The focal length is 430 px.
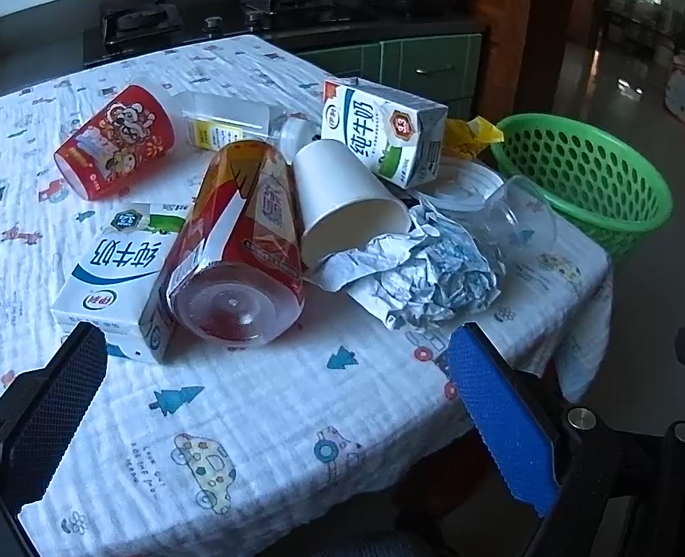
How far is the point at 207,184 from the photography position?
0.878 feet

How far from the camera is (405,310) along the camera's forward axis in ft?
0.785

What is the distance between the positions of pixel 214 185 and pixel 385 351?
0.149 meters

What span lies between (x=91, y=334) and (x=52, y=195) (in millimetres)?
344

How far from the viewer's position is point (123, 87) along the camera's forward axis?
546 millimetres

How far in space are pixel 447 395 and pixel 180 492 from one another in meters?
0.155

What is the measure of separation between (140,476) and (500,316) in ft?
0.785

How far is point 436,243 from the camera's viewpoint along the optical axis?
0.249 m

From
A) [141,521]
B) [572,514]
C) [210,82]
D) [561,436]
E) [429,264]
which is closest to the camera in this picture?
[572,514]

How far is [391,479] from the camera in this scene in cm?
30.1

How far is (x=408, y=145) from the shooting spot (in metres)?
0.309

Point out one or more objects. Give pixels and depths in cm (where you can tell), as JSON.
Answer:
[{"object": "gas stove", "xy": [142, 24], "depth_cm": 81.8}, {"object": "red cup", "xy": [118, 143], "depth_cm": 32.7}, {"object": "flat milk carton", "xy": [118, 279], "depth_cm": 22.7}, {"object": "red bottle", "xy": [240, 244], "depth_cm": 20.9}, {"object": "clear plastic cup", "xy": [519, 216]}, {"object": "upright milk carton", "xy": [387, 133], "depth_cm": 32.1}]

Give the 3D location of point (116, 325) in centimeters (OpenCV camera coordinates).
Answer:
(-11.9, 2.9, 20.8)

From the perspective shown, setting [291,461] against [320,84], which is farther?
[320,84]

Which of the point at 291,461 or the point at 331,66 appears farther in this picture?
the point at 331,66

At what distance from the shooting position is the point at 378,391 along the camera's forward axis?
0.788ft

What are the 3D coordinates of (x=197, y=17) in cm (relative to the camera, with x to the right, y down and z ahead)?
(-37.1, -68.5, 94.3)

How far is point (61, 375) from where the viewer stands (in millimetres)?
81
